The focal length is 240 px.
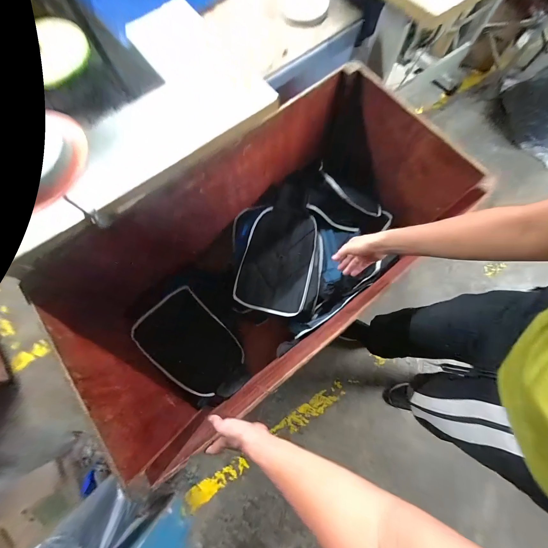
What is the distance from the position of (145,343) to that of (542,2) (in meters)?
2.291

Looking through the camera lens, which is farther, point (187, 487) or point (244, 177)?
point (187, 487)

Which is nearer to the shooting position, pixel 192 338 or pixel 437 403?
pixel 437 403

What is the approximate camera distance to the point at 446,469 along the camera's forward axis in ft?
3.973

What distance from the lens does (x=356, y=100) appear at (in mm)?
830

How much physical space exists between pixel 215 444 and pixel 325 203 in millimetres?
903

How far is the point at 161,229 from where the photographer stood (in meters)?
0.950

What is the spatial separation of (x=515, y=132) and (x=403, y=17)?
40.57 inches

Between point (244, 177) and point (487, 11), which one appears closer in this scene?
point (244, 177)

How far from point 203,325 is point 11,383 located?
1044 millimetres

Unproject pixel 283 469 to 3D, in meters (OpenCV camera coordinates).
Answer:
(0.015, 0.310, 0.386)

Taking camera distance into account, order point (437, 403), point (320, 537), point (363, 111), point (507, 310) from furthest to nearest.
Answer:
1. point (363, 111)
2. point (437, 403)
3. point (507, 310)
4. point (320, 537)

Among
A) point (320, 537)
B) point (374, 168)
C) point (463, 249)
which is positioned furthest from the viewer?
point (374, 168)

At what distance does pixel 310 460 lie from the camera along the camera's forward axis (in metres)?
0.386

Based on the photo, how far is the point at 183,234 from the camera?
995mm

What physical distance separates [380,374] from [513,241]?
39.08 inches

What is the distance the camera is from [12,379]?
1192 millimetres

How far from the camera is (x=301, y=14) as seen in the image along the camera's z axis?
0.956m

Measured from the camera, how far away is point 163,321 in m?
0.999

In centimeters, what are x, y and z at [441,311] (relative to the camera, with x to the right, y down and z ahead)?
(44.6, 10.0, 64.8)

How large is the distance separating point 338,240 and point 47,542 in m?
1.312

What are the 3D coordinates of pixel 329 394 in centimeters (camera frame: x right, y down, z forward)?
(26.4, 57.4, 115.8)

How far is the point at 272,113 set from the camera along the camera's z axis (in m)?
0.728
